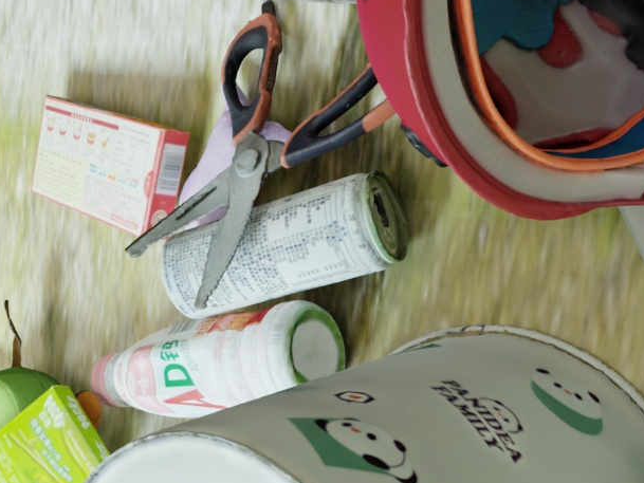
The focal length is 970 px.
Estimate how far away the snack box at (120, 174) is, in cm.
71.4
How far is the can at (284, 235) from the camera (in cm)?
59.4
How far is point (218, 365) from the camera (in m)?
0.620
